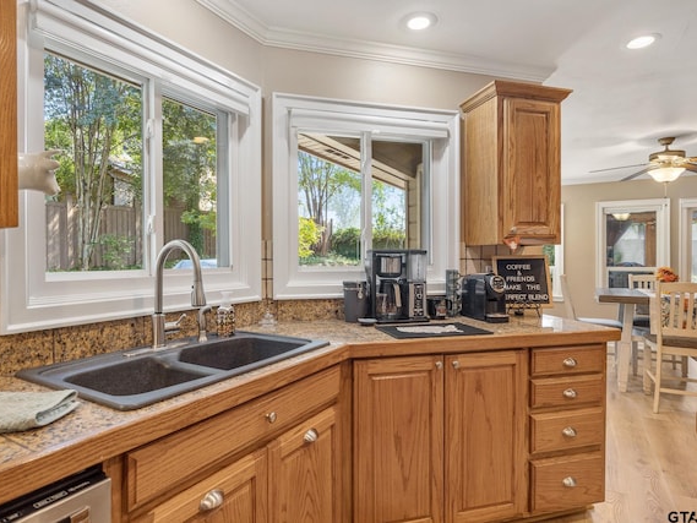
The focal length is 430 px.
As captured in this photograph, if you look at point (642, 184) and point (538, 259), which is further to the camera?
point (642, 184)

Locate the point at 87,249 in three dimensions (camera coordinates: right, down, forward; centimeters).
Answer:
(-97, -5, 158)

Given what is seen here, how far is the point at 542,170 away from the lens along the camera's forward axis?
2441 mm

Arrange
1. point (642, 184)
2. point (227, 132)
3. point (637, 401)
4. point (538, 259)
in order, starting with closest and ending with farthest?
1. point (227, 132)
2. point (538, 259)
3. point (637, 401)
4. point (642, 184)

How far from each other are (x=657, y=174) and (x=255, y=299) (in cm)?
402

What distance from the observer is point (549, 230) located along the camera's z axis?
2481mm

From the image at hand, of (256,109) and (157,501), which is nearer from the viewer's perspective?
(157,501)

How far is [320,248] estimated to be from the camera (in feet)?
8.14

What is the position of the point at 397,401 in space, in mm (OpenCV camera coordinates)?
(202, 579, 1792)

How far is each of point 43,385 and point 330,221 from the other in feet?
5.44

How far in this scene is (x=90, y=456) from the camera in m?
0.79

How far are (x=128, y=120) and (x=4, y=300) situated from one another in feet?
2.83

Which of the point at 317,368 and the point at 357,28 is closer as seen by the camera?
the point at 317,368

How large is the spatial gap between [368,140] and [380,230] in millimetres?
541

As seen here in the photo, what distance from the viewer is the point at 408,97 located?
2.56 m

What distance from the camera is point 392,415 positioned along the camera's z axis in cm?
179

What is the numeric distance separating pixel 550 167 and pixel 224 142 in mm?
1788

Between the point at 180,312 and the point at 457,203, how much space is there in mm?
1691

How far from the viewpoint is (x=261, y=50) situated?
2242mm

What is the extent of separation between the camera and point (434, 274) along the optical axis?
264cm

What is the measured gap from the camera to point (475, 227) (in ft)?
8.43

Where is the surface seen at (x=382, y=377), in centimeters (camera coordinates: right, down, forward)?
(14, 48, 178)

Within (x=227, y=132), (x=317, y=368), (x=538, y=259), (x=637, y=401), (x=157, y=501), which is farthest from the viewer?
(x=637, y=401)
